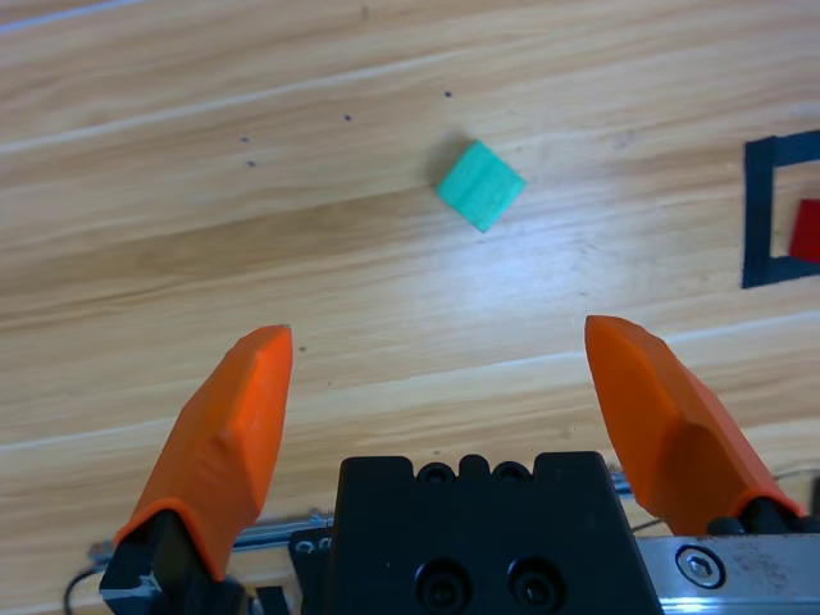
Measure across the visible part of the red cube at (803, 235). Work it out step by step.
Physical span: about 4.1 cm
Edge pixels: (803, 200), (803, 260)
Span in the image = 260 - 200 = 60 px
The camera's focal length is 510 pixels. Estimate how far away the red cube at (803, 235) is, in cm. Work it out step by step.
Distance from the camera = focal length * physical span / span in the image = 510 * 4.1 / 60 = 34.9 cm
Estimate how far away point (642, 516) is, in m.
0.422
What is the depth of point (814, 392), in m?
0.389
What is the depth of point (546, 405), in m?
0.394
